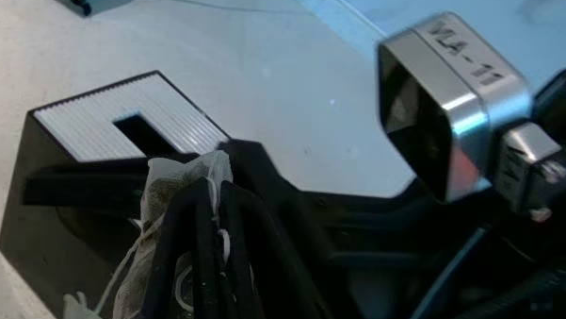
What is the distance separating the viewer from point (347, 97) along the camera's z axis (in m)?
0.93

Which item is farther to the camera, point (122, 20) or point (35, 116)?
point (122, 20)

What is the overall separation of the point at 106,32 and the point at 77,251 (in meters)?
0.43

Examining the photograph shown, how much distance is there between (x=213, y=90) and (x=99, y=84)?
15.2 centimetres

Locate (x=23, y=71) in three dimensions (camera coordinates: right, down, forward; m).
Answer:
(-0.284, -0.099, 0.646)

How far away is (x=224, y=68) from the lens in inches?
32.65

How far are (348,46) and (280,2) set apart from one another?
0.13 meters

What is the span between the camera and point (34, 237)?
437mm

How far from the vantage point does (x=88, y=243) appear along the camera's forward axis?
1.305ft

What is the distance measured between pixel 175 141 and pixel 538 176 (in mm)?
289

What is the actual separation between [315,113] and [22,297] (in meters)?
0.50

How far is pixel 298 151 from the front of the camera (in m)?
0.78

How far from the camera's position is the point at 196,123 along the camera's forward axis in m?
0.47

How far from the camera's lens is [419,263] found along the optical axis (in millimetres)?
223

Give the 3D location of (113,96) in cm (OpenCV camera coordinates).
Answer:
(-12.5, -4.7, 44.6)

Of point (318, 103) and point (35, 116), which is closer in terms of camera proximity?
point (35, 116)

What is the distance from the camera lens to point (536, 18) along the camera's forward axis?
928 mm

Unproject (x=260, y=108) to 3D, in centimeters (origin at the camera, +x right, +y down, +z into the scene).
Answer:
(-3.3, -6.5, 80.6)

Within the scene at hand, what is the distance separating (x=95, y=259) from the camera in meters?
0.40

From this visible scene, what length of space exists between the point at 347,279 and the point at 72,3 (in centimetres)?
66.2
